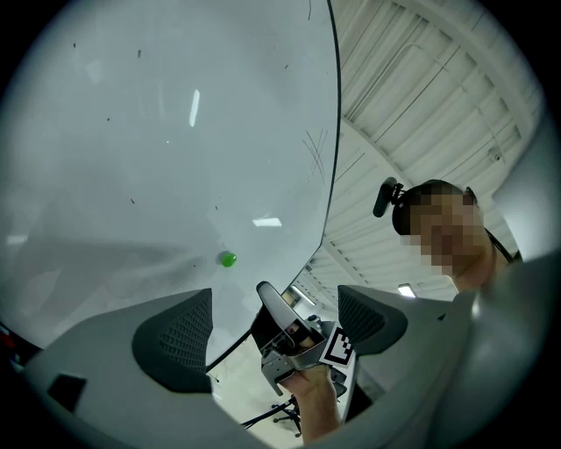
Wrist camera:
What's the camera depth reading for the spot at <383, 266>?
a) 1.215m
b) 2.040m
b
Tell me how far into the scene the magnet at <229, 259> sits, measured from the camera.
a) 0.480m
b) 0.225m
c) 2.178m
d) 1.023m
b
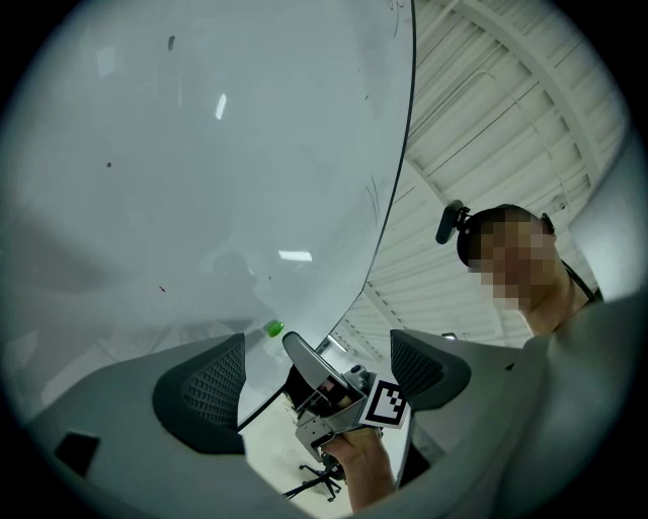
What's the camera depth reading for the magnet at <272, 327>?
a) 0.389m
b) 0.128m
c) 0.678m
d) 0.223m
d
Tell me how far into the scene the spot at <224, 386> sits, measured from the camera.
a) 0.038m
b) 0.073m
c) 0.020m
b
